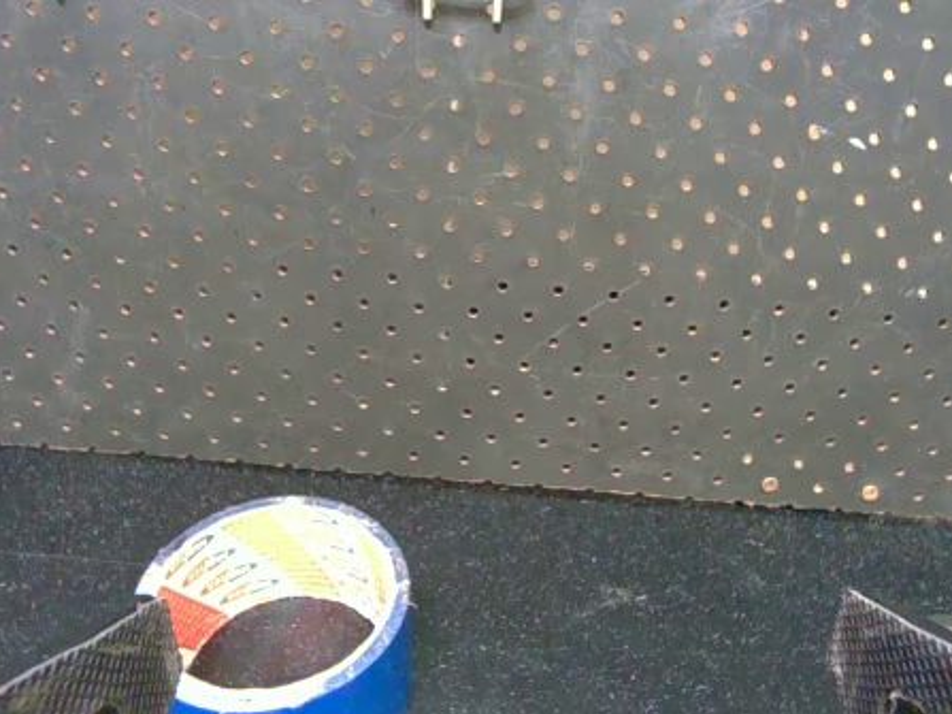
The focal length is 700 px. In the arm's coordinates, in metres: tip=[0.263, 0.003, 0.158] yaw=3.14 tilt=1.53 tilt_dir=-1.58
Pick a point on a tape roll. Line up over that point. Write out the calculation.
Tape roll: at (280, 561)
Spot straight below the gripper: below the image
Offset right in the image: about -0.082 m
Offset up in the image: about 0.133 m
Image right, in the arm's axes = (cos(yaw), sin(yaw)) = (cos(3.14), sin(3.14)) = (-1.000, 0.002)
Image up, in the arm's axes = (-sin(yaw), cos(yaw)) = (-0.002, -1.000)
Move = offset right * image right + offset up * image up = -0.082 * (-1.000, 0.002) + 0.133 * (-0.002, -1.000) = (0.082, -0.133) m
Goal = tip + move = (0.263, 0.003) + (0.082, -0.133) = (0.345, -0.130) m
Length of the move = sqrt(0.082^2 + (-0.133)^2) = 0.156 m
Lined up before moving (within 0.02 m)? 0.156 >= 0.02, so no
